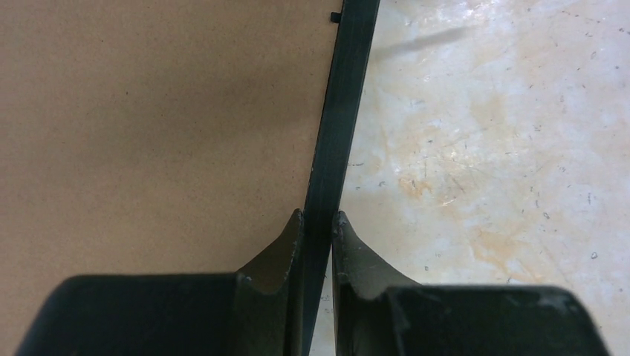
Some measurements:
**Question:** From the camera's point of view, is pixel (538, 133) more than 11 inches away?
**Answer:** no

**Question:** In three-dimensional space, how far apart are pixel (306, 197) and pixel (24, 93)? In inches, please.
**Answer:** Around 6.3 inches.

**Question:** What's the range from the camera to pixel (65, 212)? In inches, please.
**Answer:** Close to 6.8 inches.

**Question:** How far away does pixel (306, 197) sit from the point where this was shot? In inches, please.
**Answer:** 6.1 inches, roughly.

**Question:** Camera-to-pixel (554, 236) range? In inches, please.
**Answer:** Around 5.9 inches.

